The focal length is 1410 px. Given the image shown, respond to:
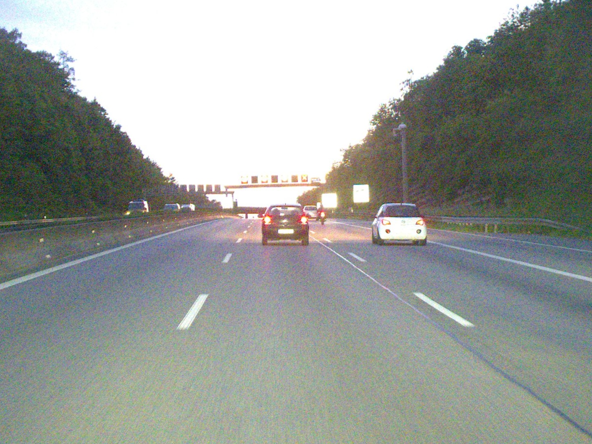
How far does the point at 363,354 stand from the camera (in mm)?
13863

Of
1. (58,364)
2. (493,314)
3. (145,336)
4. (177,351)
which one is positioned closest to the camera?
(58,364)

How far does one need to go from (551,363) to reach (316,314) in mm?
5778

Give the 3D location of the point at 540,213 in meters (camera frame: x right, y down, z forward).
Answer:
(12.82, -0.42, 73.80)

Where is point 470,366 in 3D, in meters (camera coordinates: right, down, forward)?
(1.59, 1.31, 12.85)

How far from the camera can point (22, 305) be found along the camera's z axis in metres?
20.1

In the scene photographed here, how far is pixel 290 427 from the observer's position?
941 centimetres

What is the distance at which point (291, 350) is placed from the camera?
14180mm

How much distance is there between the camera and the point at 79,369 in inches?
498

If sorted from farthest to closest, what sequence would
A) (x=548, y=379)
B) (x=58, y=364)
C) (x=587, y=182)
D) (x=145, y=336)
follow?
(x=587, y=182), (x=145, y=336), (x=58, y=364), (x=548, y=379)

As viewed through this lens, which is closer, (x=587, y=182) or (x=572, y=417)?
(x=572, y=417)

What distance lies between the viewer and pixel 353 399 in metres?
10.7

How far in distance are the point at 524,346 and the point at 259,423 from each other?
5.83 meters

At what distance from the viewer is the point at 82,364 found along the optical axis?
1287 centimetres

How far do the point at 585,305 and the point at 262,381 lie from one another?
381 inches

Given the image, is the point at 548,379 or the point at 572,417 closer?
the point at 572,417

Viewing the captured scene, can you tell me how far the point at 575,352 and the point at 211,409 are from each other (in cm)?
509

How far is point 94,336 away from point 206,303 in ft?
15.3

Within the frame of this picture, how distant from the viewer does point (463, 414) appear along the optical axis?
394 inches

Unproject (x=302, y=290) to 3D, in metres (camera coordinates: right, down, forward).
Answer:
(0.10, 1.13, 23.55)

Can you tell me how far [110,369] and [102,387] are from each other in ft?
4.00

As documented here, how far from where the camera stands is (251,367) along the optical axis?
12669 mm

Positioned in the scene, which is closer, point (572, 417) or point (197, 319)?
point (572, 417)
